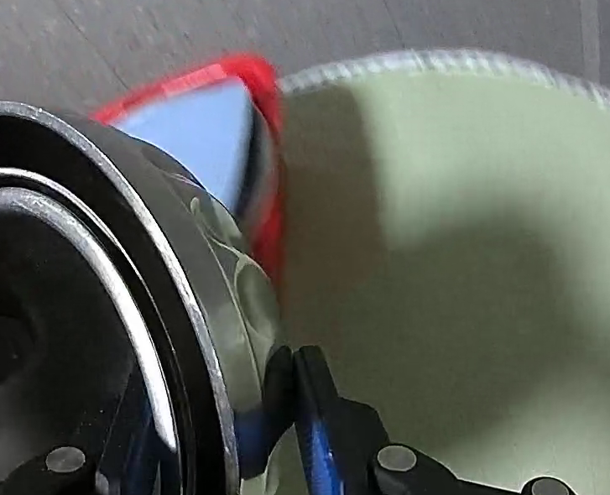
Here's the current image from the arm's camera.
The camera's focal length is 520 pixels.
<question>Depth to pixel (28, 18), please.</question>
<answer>Close to 82.8 centimetres.</answer>
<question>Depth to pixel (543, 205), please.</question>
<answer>Close to 27.7 centimetres.</answer>
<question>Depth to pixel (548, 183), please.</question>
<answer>Close to 28.2 centimetres.</answer>
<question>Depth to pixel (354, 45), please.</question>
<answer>Close to 109.1 centimetres.</answer>
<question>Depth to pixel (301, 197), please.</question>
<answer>Close to 35.4 centimetres.</answer>
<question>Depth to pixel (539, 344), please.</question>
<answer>Close to 24.0 centimetres.</answer>
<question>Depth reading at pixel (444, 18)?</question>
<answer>I'd estimate 108.9 centimetres.</answer>
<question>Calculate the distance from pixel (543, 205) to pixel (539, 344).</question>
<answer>8.3 centimetres</answer>
